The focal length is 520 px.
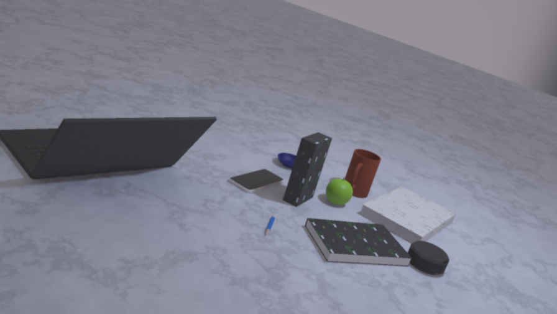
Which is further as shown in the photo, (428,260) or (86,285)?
(428,260)

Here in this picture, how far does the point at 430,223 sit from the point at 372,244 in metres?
0.238

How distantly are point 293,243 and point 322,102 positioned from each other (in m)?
1.259

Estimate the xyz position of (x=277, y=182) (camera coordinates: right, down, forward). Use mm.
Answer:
(-2, 63, 1293)

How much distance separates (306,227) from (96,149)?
46.5 centimetres

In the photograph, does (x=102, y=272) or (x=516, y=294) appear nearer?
(x=102, y=272)

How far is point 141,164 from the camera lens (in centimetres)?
114.9

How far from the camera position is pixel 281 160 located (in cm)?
140.6

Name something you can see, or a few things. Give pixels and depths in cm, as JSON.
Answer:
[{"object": "box", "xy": [307, 168], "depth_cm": 117.4}, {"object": "bowl", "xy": [286, 159], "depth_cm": 145.9}, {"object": "mug", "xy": [362, 172], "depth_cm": 133.5}, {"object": "phone", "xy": [256, 180], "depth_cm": 126.5}]

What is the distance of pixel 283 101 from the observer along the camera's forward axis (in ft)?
6.769

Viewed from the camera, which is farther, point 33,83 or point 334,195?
point 33,83

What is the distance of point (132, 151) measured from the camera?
1071mm

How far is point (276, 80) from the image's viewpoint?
2.381 metres

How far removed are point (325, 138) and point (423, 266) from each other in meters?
0.358

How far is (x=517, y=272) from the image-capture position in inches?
47.41

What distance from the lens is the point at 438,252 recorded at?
43.65 inches

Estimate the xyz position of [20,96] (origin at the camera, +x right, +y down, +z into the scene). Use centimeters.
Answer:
(-69.1, -16.2, 138.0)

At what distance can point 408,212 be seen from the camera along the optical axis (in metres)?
1.286
